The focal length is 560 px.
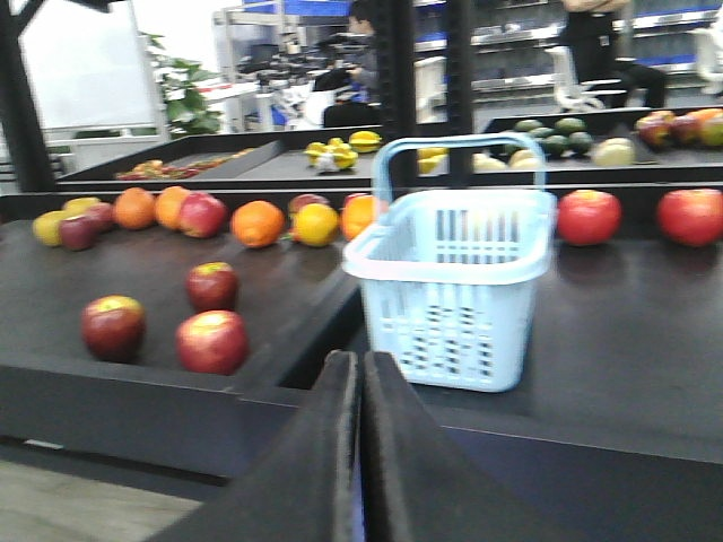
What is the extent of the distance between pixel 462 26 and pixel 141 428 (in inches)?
32.75

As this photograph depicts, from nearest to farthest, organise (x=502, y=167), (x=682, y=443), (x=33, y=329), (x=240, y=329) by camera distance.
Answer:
(x=682, y=443) < (x=240, y=329) < (x=33, y=329) < (x=502, y=167)

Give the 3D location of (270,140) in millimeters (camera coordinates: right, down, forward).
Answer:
(-326, -422, 2076)

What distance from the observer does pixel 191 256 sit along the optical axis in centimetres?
107.2

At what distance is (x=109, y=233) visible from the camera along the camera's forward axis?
4.265 feet

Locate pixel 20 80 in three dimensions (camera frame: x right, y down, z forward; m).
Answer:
(-0.873, -0.450, 1.461)

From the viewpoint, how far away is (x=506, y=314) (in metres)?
0.518

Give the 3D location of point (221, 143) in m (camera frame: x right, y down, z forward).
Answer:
(-0.523, -0.423, 2.151)

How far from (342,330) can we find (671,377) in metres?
0.342

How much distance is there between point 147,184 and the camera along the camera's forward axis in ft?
4.776

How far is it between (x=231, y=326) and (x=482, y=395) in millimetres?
284

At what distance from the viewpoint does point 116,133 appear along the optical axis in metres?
2.279

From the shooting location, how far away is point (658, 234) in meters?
0.936

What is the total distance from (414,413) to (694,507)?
38.5 cm

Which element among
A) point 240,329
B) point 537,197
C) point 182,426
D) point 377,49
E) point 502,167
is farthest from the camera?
point 502,167

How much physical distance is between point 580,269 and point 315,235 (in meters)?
0.449

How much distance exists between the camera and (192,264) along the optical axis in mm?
1029

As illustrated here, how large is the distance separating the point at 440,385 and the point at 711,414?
0.795 ft

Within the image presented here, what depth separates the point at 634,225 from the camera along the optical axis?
3.216 feet

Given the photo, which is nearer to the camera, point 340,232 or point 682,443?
point 682,443

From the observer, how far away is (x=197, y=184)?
1.400m

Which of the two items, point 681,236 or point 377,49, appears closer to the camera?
point 681,236

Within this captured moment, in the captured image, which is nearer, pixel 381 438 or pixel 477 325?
pixel 381 438
